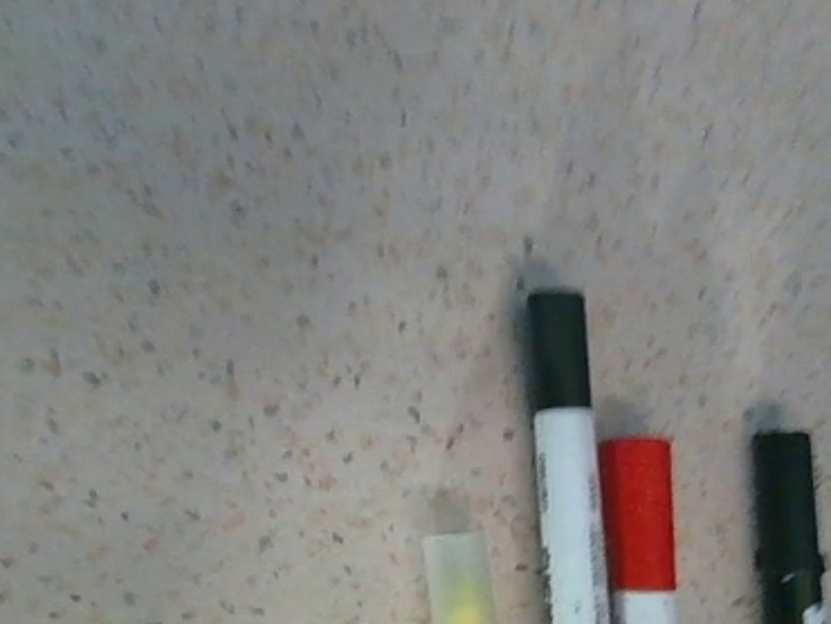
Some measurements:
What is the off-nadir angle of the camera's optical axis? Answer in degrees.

23 degrees.

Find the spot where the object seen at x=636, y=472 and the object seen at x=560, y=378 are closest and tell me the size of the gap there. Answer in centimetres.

1.1 cm.

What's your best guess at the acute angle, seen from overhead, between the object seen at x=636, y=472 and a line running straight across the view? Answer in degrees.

89 degrees.

